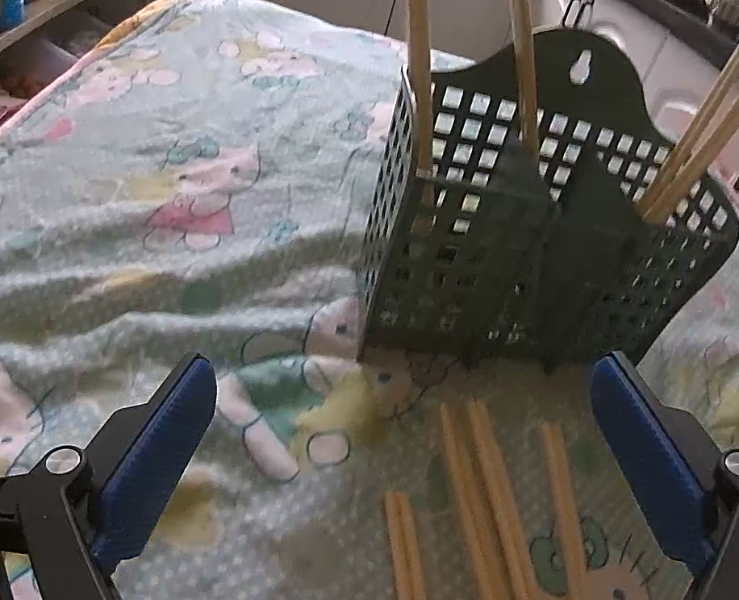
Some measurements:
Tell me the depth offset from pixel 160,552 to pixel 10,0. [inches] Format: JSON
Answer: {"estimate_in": 19.3}
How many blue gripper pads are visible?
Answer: There are two blue gripper pads.
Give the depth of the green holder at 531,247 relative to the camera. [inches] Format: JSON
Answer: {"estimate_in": 7.8}
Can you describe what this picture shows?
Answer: A dark green basket with square holes stands on a cartoon-patterned cloth, with wooden chopsticks in it and more lying in front, between two blue gripper pads.
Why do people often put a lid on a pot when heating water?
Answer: A lid keeps the heat in, so the water boils sooner.
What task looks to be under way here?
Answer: It looks like chopsticks are being sorted into a holder.
